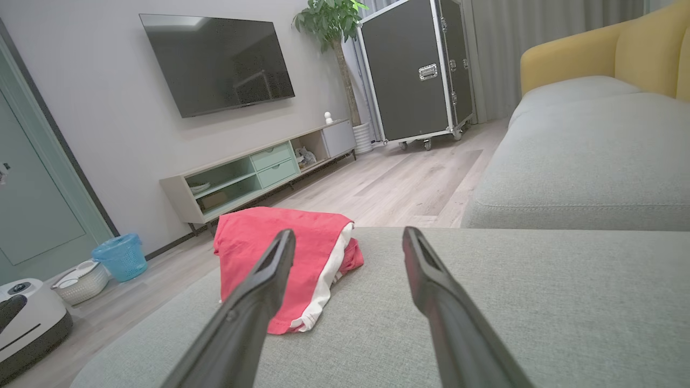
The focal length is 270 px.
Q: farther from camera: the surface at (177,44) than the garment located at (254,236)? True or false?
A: True
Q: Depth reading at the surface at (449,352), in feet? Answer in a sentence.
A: Its depth is about 0.2 ft.
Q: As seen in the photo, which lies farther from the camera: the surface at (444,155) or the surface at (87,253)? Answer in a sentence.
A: It would be the surface at (444,155).
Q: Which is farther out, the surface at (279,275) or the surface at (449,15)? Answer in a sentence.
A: The surface at (449,15) is further.
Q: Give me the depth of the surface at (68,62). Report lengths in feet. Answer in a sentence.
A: Its depth is about 5.0 ft.
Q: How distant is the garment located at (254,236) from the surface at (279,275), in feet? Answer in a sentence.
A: They're about 1.0 ft apart.
